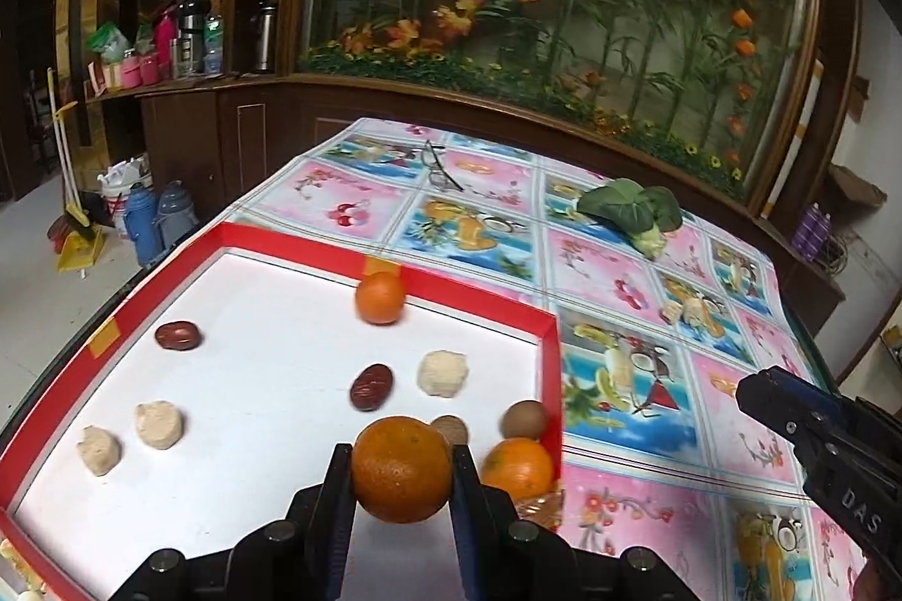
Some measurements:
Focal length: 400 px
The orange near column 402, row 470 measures 27 millimetres across.
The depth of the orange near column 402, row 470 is 98 millimetres.
